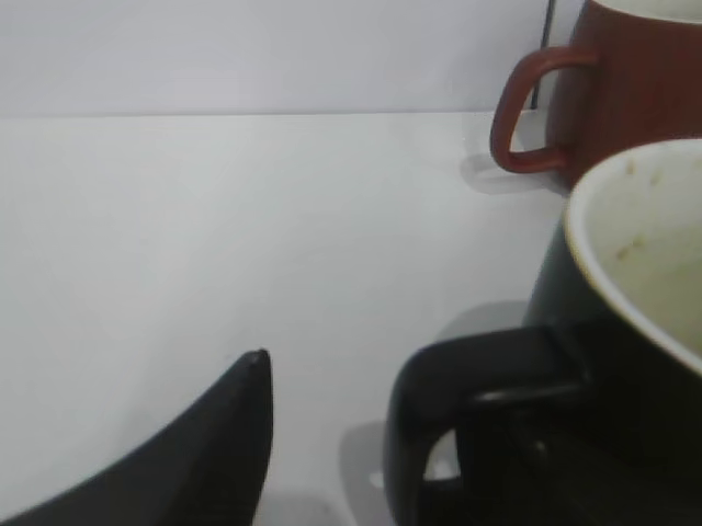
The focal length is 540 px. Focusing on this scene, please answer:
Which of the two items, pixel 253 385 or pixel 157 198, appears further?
pixel 157 198

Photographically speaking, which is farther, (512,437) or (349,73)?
(349,73)

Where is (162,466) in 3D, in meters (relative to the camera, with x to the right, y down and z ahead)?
(-0.025, 0.030, 0.073)

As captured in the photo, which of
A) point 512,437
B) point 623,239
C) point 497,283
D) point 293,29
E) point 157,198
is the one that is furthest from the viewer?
point 293,29

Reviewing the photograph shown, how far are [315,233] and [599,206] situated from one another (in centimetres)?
15.0

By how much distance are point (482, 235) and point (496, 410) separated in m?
0.156

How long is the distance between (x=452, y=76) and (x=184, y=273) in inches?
8.30

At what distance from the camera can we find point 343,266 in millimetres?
225

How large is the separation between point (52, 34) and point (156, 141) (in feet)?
0.307

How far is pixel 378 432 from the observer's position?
0.529ft

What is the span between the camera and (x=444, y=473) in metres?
0.150

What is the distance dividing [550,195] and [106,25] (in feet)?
0.902

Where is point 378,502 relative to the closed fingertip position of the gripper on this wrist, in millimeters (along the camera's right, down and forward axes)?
(5, 34, 25)

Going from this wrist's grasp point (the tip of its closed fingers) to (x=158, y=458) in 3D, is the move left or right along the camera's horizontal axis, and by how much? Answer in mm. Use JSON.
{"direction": "left", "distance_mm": 29}

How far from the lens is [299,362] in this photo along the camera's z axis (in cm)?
18.4

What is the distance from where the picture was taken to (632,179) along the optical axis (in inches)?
4.54

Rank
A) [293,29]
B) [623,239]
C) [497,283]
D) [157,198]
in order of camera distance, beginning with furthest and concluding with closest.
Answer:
[293,29] > [157,198] > [497,283] > [623,239]

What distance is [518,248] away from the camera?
0.755 ft

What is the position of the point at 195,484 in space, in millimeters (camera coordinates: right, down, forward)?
(-20, 31, 69)

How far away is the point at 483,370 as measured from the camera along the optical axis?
0.296 feet

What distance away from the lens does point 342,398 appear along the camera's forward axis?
17.2cm

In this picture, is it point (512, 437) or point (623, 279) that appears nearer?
point (512, 437)

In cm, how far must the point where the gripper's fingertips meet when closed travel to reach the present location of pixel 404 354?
6.7

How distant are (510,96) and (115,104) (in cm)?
25.9

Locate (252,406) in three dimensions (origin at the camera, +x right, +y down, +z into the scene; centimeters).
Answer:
(-1.8, 2.9, 9.8)

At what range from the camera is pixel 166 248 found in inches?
9.44

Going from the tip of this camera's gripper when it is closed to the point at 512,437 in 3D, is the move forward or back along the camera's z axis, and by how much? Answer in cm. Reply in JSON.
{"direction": "back", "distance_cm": 3.6}
